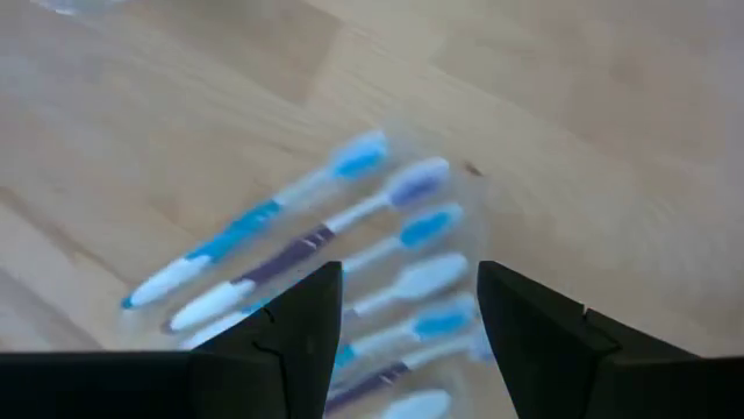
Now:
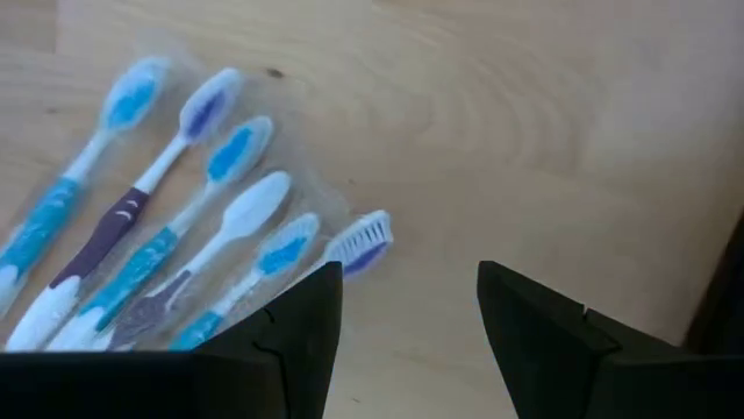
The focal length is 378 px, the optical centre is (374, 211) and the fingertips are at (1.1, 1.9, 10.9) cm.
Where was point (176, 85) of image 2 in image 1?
[396, 160]
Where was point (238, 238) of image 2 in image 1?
[404, 297]
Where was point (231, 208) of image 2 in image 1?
[406, 271]
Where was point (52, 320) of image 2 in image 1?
[215, 311]
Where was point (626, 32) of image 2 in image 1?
out of view
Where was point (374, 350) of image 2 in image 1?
out of view
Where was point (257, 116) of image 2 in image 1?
[453, 203]
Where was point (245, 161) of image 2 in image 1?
[432, 236]
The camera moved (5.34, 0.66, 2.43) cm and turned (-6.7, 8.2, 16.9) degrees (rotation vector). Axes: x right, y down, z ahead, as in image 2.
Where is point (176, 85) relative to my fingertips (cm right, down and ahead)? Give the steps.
Same point in image 1: (396, 160)
Lens distortion: small
With the camera's turn undone = (396, 160) rotated by (6.7, -8.2, -16.9) degrees = (320, 118)
Shift in x = 320 - 176 = 144 px
Pixels from centre = 320 - 374 = -54 px
Depth = (focal length · move right - pixels from centre · move ahead) / shift = (378 · 5.34 - (-54) · 2.43) / 144 = (2018.52 - (-131.22)) / 144 = 2149.74 / 144 = 14.9 cm
Right of the camera = (x - centre x) · depth / focal length = (176 - 374) · 14.9 / 378 = -7.8 cm
Down from the camera = (y - centre y) · depth / focal length = (85 - 211) · 14.9 / 378 = -5.0 cm
From the fingertips = (right, down, depth) - fingertips = (-7.8, -5.0, 14.9) - (1.1, 1.9, 10.9) = (-8.9, -6.9, 4.0) cm
Between the fingers? no
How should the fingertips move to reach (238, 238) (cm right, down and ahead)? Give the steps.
Same point in image 1: (404, 297)
Lens distortion: small
With the camera's turn undone = (404, 297) rotated by (6.7, -8.2, -16.9) degrees = (367, 248)
Shift in x = 367 - 238 = 129 px
Pixels from centre = 367 - 374 = -7 px
Depth = (focal length · move right - pixels from centre · move ahead) / shift = (378 · 5.34 - (-7) · 2.43) / 129 = (2018.52 - (-17.01)) / 129 = 2035.53 / 129 = 15.8 cm
Right of the camera = (x - centre x) · depth / focal length = (238 - 374) · 15.8 / 378 = -5.7 cm
Down from the camera = (y - centre y) · depth / focal length = (238 - 211) · 15.8 / 378 = 1.1 cm
From the fingertips = (right, down, depth) - fingertips = (-5.7, 1.1, 15.8) - (1.1, 1.9, 10.9) = (-6.8, -0.8, 4.9) cm
Between the fingers? no
